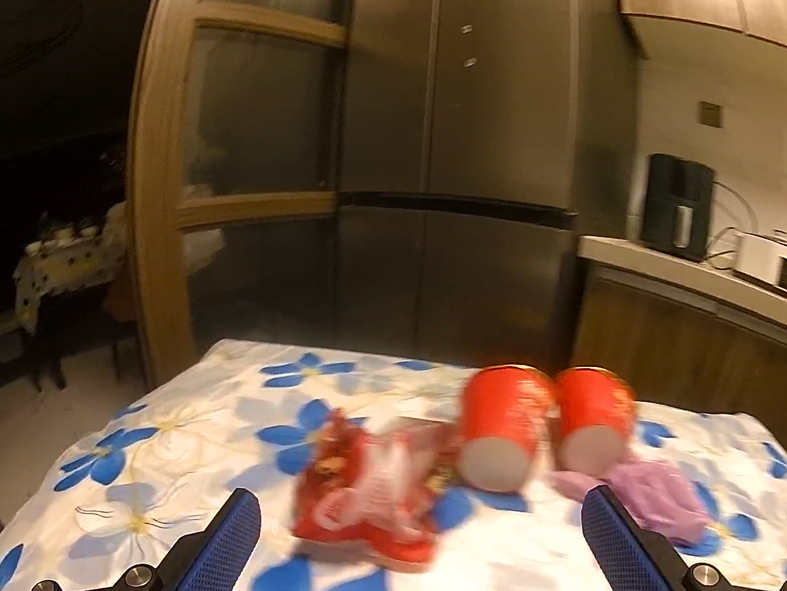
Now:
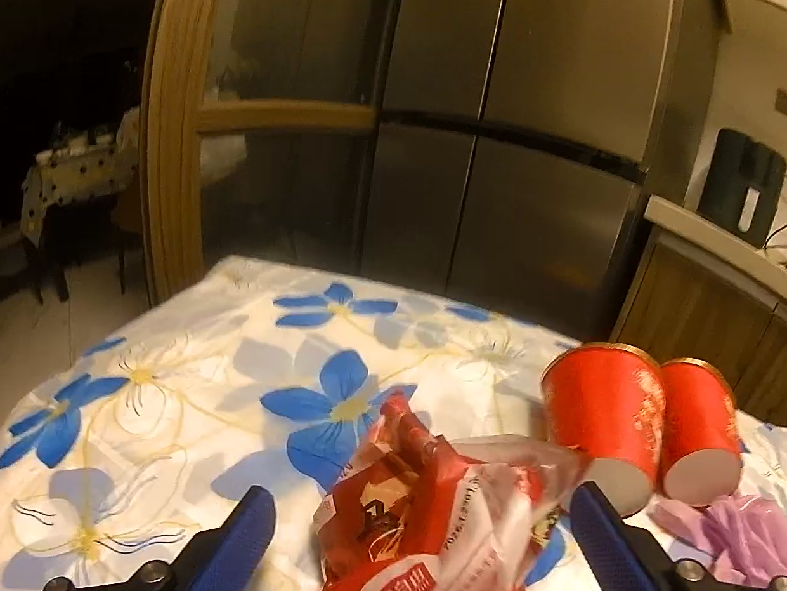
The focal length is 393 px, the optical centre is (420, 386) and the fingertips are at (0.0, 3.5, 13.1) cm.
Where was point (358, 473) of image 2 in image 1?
[317, 459]
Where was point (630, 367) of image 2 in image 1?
[514, 378]
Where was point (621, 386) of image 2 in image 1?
[504, 391]
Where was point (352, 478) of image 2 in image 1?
[314, 462]
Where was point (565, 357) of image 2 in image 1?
[470, 380]
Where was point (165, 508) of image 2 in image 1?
[195, 500]
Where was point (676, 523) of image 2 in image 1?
[572, 487]
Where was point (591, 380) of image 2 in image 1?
[484, 391]
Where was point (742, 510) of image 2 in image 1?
[638, 472]
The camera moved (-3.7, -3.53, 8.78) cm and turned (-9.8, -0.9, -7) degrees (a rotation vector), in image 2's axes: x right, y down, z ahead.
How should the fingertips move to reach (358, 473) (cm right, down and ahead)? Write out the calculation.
Same point in image 1: (317, 459)
Lens distortion: small
With the camera's turn undone = (317, 459) rotated by (9.8, 0.9, 7) degrees = (321, 379)
Disparity in y = 379 - 473 = -94 px
Pixels from centre = 379 - 386 = -7 px
Depth = (focal length · move down - pixels from centre · move ahead) / disparity = (393 · (-3.53) - (-7) · 8.78) / (-94) = (-1387.29 - (-61.46)) / (-94) = -1325.83 / (-94) = 14.1 cm
Right of the camera = (x - centre x) · depth / focal length = (358 - 420) · 14.1 / 393 = -2.2 cm
Down from the camera = (y - centre y) · depth / focal length = (473 - 386) · 14.1 / 393 = 3.1 cm
From the fingertips = (right, down, depth) - fingertips = (-2.2, 3.1, 14.1) - (0.0, 3.5, 13.1) = (-2.2, -0.4, 1.0) cm
Would the fingertips close on that exact spot? maybe
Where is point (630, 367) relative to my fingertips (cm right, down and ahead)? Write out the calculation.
Same point in image 1: (514, 378)
Lens distortion: too large to triangulate
Depth ≈ 19.3 cm
Right of the camera ≈ 11.5 cm
Down from the camera ≈ -1.0 cm
From the fingertips = (right, down, depth) - fingertips = (11.5, -1.0, 19.3) - (0.0, 3.5, 13.1) = (11.5, -4.5, 6.2) cm
Would the fingertips close on that exact spot? no
